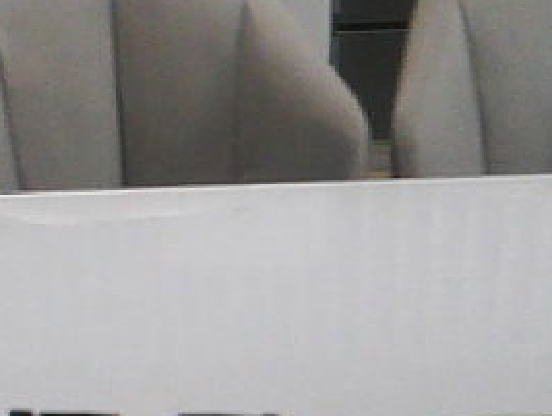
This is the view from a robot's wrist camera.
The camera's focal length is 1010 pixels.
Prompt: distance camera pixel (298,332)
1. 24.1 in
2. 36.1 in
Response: 1.

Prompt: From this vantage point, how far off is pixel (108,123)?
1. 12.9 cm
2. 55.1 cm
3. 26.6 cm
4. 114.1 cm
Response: 4.

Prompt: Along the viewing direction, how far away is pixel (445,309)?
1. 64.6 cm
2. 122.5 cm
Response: 1.

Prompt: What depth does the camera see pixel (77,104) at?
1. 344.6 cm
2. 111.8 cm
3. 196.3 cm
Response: 2.

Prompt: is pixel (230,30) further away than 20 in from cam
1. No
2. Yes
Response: 2.

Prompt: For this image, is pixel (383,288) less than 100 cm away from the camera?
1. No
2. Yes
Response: 2.

